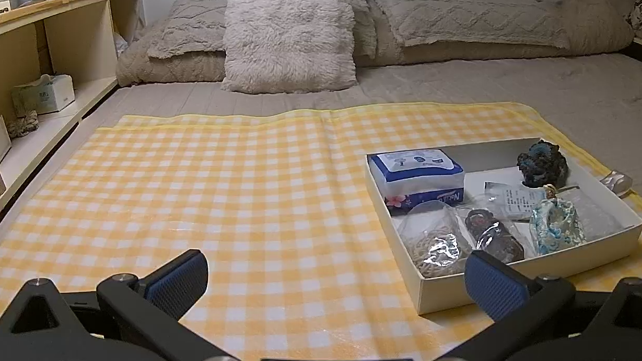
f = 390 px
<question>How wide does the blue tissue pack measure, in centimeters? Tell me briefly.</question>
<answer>roughly 7.2 cm</answer>
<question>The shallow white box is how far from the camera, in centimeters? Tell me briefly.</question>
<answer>Estimated at 36.3 cm.</answer>
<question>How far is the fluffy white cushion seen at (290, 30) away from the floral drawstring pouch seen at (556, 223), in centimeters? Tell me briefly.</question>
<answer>It comes to 79.2 cm.</answer>
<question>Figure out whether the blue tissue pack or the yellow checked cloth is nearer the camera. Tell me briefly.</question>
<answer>The blue tissue pack is the nearer one.</answer>
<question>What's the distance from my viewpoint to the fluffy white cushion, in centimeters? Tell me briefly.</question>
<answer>Maybe 96.3 cm.</answer>
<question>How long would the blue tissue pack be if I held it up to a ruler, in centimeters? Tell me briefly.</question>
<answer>I'd say 12.1 cm.</answer>
